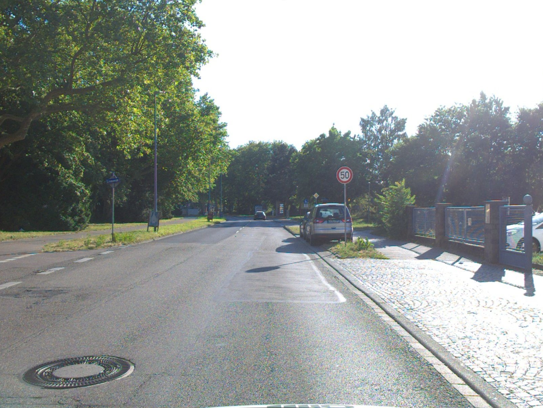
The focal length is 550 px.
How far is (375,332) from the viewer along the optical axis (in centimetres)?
651

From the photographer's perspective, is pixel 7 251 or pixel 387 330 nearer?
pixel 387 330

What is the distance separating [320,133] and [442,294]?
70803mm

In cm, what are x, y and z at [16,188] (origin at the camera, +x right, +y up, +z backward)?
(-1642, 96, -3556)

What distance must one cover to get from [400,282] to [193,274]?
4.63 m

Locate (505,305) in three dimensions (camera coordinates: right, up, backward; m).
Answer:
(3.51, -1.44, -8.15)

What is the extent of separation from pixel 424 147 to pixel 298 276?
43983mm

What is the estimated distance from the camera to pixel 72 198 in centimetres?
3622

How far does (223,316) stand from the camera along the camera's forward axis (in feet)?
25.1

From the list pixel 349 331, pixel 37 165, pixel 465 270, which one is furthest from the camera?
pixel 37 165

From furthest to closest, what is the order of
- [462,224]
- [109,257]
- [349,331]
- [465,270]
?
[462,224] > [109,257] > [465,270] > [349,331]

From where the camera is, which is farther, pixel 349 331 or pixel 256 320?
pixel 256 320

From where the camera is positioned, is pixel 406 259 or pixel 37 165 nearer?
pixel 406 259

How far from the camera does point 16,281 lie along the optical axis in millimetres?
11334

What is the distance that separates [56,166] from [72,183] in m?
2.65

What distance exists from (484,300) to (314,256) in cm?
915

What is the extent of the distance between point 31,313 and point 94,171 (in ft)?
119

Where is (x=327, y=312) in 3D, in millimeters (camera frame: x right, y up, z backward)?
(816, -1501, -7920)

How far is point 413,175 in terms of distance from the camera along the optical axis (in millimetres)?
51755

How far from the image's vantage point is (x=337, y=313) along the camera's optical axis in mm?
7923

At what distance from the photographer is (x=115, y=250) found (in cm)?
2007

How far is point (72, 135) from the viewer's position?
35.4m

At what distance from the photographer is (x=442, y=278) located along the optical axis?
1136 cm
